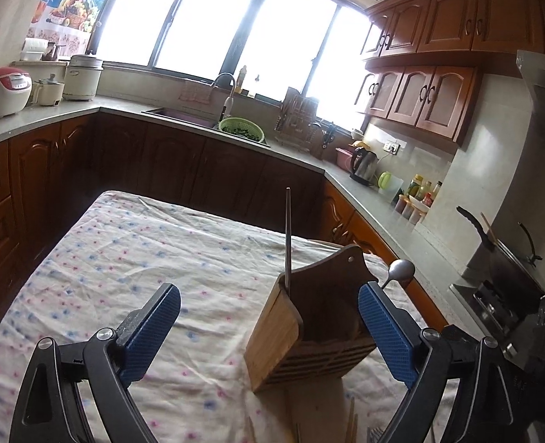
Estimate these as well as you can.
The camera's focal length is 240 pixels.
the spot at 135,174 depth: 127 centimetres
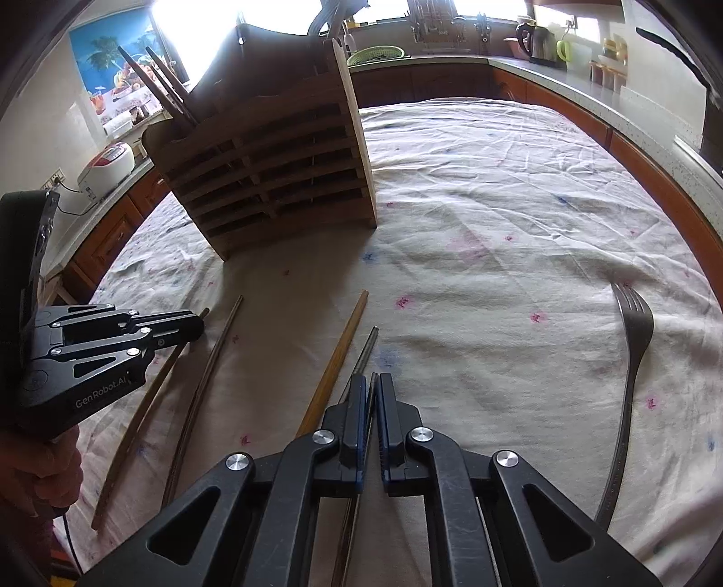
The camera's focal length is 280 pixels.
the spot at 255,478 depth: 6 centimetres
